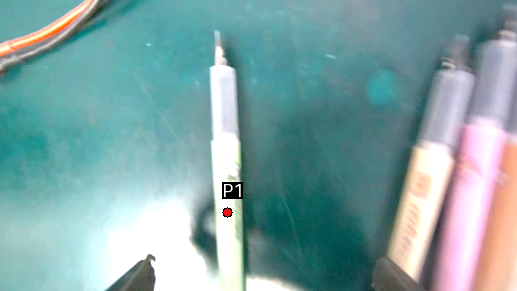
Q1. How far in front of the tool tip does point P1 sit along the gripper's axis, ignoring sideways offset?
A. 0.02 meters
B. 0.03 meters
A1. A.

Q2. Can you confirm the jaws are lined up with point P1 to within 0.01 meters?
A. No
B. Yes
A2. A.

